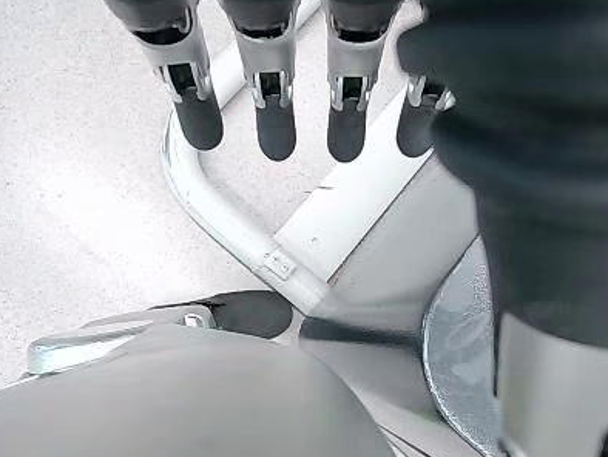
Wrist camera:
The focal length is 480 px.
| the spot at (502, 317) or the spot at (121, 258) farther away | spot at (121, 258) |
| measured depth of the spot at (318, 220) (inches) | 28 |
| depth at the spot at (23, 22) (inches) | 28 |
| the spot at (500, 335) depth (inches) | 3 |
